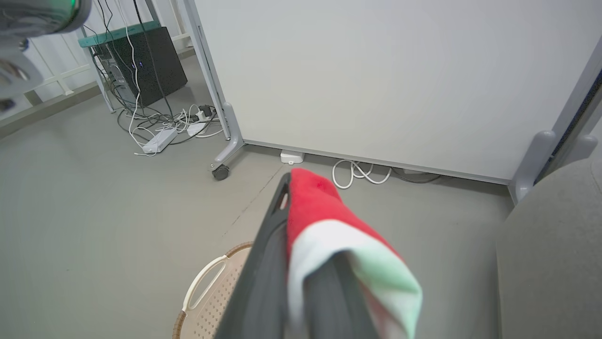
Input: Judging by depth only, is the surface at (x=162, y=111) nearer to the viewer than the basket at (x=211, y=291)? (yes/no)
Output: no
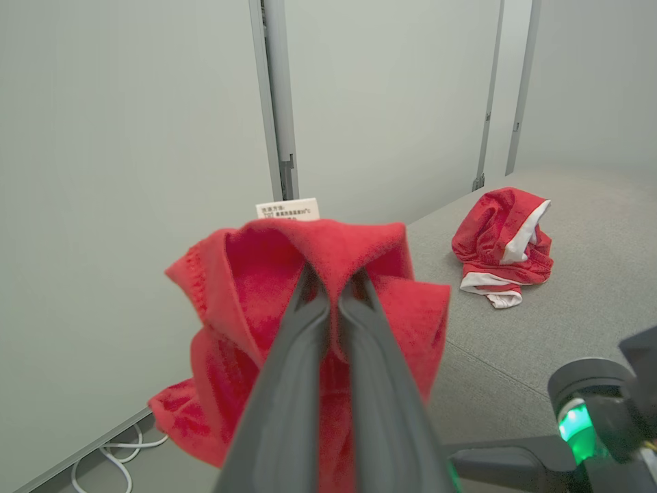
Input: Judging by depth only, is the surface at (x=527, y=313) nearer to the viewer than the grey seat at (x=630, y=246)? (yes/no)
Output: yes
